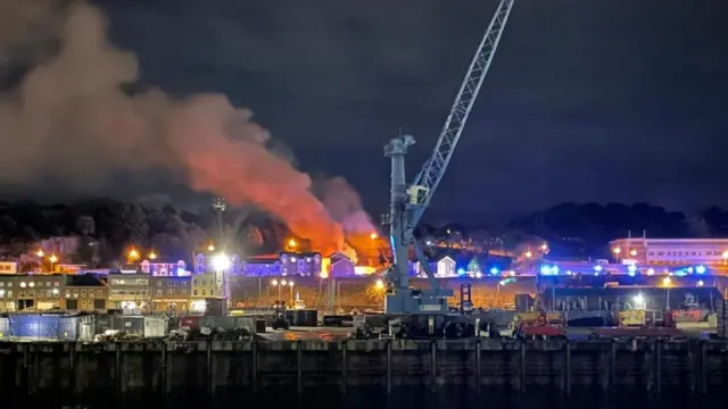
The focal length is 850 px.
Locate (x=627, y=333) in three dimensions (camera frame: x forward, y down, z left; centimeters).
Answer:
(4862, 741, -1512)

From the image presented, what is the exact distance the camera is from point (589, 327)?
58.0 meters

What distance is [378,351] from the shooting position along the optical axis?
39625 millimetres

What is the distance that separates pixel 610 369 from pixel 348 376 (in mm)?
12143

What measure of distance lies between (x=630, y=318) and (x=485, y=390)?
2842 cm

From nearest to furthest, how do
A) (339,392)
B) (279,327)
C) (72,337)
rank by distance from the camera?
(339,392) → (72,337) → (279,327)

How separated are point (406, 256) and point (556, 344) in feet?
88.5

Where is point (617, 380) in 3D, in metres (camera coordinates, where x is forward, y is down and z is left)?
(39.59, 8.21, -11.83)

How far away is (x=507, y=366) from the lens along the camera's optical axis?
39.6 meters

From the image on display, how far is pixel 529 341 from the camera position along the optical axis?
131ft

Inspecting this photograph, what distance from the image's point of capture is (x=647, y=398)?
1507 inches

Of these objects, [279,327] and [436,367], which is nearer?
[436,367]

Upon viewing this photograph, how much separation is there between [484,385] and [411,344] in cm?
384

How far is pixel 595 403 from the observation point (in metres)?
37.2

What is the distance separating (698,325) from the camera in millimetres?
60562

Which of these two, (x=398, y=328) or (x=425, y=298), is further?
(x=425, y=298)

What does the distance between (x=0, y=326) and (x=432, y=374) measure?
2851 centimetres

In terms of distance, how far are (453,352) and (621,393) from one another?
7.85m

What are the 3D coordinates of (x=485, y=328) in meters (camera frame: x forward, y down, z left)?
(51.03, 7.50, -7.30)

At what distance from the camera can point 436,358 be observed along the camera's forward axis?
1545 inches

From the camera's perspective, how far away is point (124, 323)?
51.4 m

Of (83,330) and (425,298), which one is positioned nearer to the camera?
(83,330)

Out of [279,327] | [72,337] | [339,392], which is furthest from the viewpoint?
[279,327]
